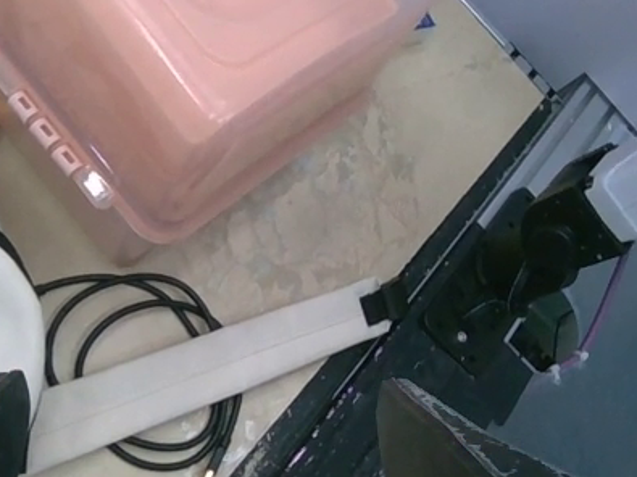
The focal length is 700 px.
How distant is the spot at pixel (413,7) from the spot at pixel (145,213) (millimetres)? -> 194 millimetres
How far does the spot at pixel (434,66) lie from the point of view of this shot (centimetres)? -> 72.1 centimetres
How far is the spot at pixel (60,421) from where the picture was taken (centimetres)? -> 42.0 centimetres
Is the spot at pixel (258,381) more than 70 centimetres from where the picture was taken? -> no
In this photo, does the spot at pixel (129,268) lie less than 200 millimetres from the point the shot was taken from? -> no
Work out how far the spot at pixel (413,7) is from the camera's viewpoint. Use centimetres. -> 41.4 centimetres
